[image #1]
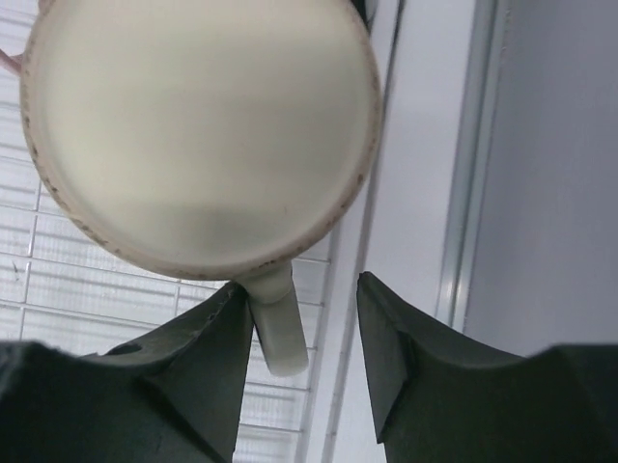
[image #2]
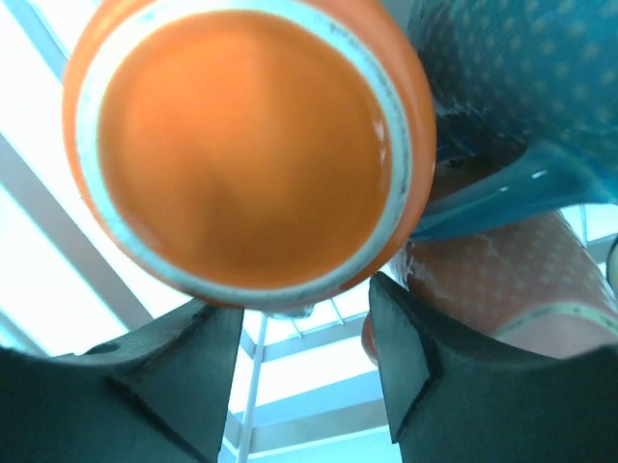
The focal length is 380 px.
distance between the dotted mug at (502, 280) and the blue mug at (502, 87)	4.9cm
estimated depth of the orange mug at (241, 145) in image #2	7.8cm
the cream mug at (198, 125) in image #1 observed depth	10.2cm
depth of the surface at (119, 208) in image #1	10.2cm
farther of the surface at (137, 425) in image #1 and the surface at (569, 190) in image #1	the surface at (569, 190) in image #1
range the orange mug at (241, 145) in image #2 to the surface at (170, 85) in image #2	1.8cm
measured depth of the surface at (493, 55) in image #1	30.2cm
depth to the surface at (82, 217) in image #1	10.1cm
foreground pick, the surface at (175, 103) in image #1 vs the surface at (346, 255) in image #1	the surface at (175, 103) in image #1
